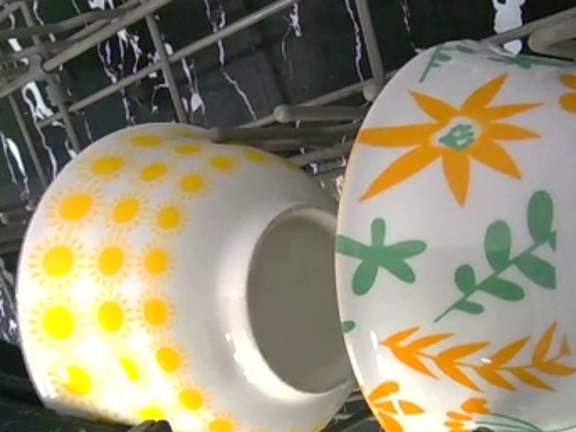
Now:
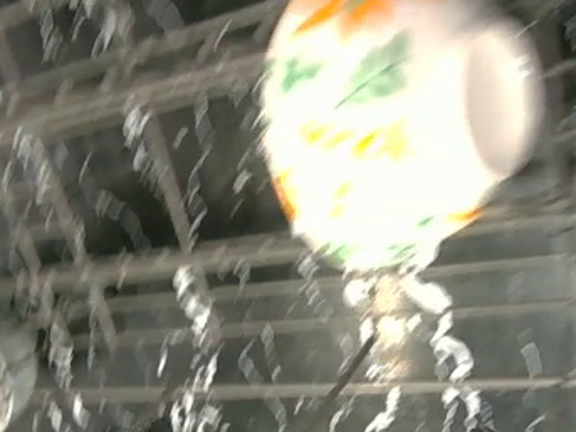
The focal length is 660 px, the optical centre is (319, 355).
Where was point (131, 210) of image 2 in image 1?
hidden
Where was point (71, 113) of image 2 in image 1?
hidden
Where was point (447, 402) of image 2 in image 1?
out of view
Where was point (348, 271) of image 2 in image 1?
hidden
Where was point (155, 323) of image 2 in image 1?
hidden
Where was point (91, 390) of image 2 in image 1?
out of view
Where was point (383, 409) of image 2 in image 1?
out of view
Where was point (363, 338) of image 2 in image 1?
out of view
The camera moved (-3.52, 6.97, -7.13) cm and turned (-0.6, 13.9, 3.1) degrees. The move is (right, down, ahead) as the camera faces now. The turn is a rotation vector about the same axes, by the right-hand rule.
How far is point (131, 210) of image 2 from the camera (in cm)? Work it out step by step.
Same point in image 1: hidden, so can't triangulate
Depth: about 46.1 cm
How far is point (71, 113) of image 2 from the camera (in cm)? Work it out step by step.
Same point in image 1: hidden, so can't triangulate
Depth: about 44.2 cm
